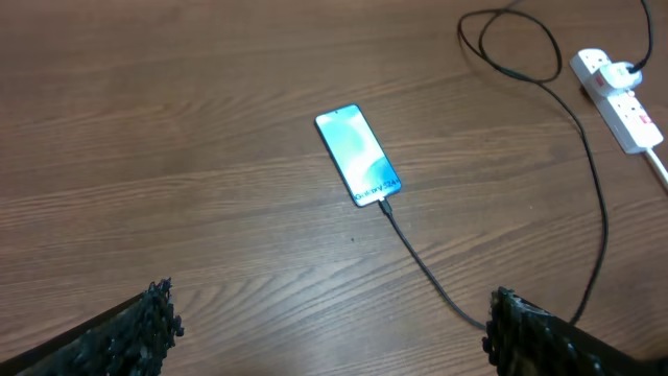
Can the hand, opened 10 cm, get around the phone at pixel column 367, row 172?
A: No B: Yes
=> B
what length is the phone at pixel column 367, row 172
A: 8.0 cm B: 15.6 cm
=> B
